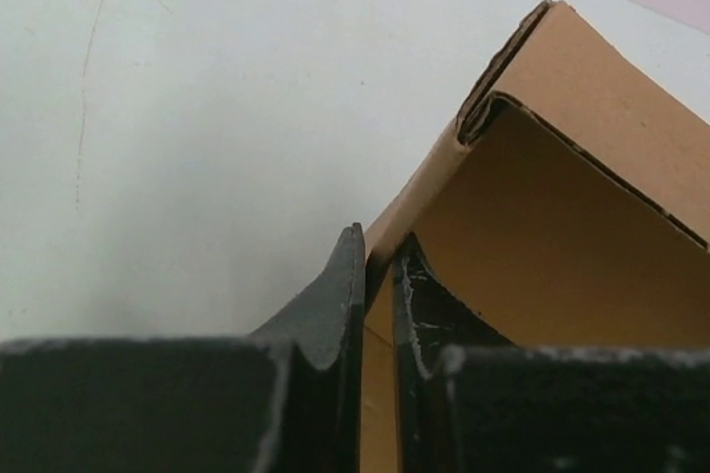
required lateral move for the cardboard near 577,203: right
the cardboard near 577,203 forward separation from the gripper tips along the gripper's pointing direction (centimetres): 2
